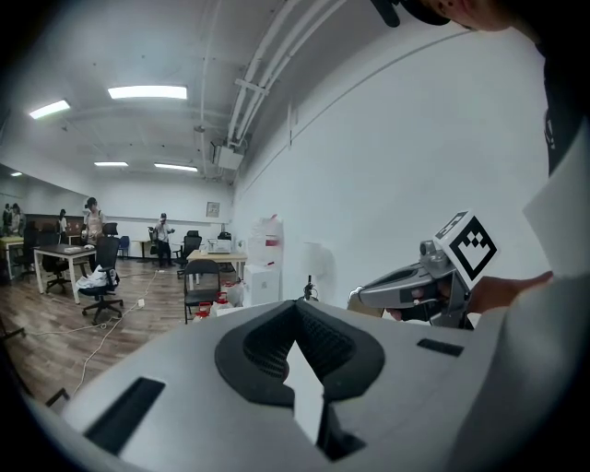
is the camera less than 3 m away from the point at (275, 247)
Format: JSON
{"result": true}
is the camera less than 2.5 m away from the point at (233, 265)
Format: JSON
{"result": false}
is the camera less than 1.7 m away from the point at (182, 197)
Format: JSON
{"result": false}
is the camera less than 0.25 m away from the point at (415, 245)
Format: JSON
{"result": false}
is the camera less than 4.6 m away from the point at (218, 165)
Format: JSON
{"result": true}
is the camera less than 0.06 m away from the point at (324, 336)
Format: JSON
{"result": false}
